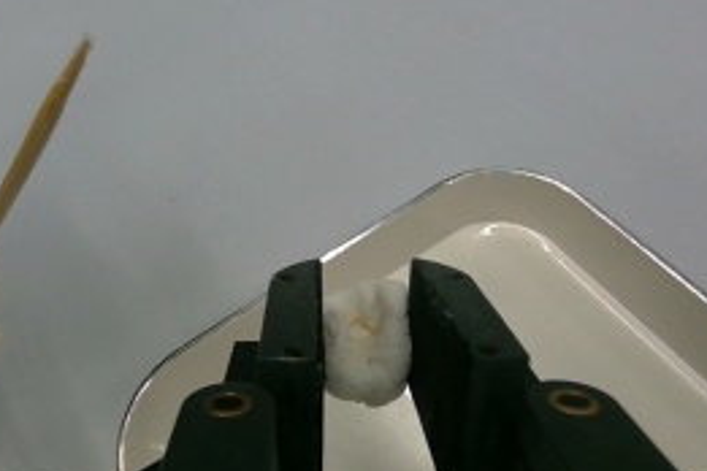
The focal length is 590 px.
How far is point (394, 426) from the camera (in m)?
0.161
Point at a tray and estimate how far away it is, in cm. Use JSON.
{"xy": [692, 304], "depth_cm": 14.8}
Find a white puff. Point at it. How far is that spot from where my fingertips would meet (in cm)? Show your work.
Where the fingertips would meet: at (362, 304), depth ≈ 11.2 cm
White puff: at (367, 342), depth ≈ 9.2 cm
Ahead = object depth - fingertip depth = 9.2 - 11.2 = -2.0 cm
Right of the fingertips ≈ -0.1 cm
Down from the fingertips ≈ 0.5 cm
Distance = √(ahead² + right² + down²) = √((-2.0)² + (-0.1)² + 0.5²) = 2.1 cm
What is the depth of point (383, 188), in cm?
20.7
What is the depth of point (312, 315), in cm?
8.5
